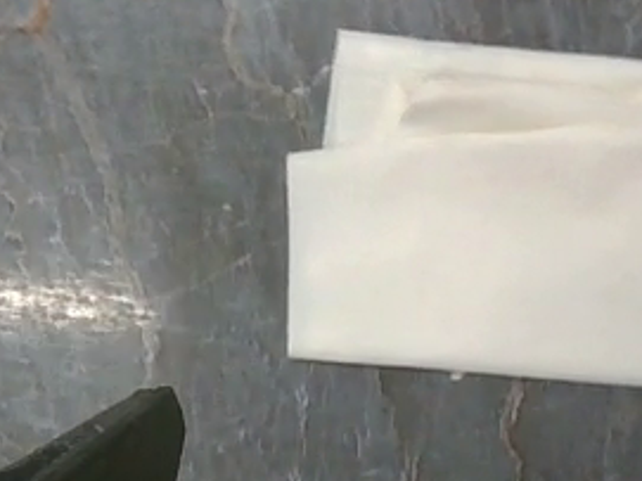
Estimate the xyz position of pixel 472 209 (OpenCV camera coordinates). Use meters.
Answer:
(0.038, -0.008, 0.226)

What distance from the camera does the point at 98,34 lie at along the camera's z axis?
0.739ft

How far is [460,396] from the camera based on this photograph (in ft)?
0.768

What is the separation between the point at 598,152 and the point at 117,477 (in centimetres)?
14.4

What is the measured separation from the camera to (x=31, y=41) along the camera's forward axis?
225 millimetres

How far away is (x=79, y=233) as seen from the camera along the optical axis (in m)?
0.229

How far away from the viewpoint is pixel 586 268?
226 mm

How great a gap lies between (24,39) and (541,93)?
121mm

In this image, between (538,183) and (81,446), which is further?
(538,183)

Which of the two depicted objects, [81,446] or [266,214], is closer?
[81,446]

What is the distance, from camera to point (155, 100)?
0.743ft

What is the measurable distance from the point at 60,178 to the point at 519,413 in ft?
0.415

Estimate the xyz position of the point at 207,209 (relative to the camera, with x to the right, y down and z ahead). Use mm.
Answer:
(-26, -7, 229)

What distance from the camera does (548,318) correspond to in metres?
0.229

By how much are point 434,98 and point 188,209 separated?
0.065 m

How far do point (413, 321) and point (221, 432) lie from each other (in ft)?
0.181

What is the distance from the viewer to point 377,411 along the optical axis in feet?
0.768

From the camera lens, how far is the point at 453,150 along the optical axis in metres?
0.225

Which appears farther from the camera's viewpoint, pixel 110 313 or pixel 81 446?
pixel 110 313

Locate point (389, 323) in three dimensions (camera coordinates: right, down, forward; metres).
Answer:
(0.017, 0.021, 0.229)

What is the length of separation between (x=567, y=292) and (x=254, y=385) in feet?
0.267
